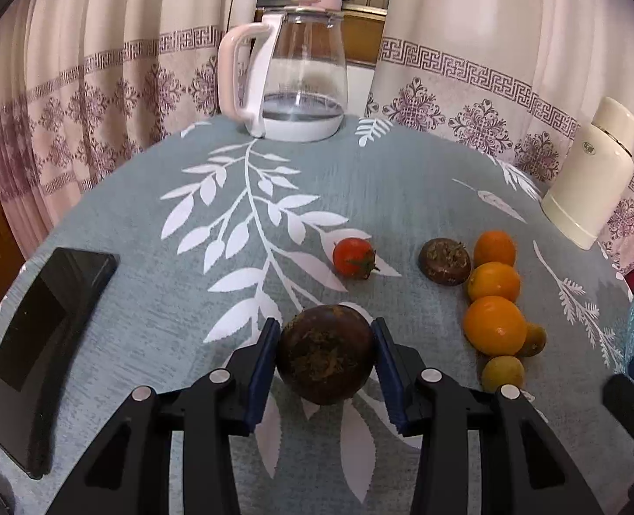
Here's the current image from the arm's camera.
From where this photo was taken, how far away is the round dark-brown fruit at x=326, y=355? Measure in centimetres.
That's 9.9 cm.
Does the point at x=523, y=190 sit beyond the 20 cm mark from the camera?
Yes
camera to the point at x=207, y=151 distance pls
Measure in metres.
0.277 m, roughly.
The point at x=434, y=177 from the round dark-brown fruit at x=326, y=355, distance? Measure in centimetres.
I get 28.2 cm.
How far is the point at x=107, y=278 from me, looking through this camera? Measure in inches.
Its depth is about 5.6 in.
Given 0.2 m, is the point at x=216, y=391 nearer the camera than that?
Yes
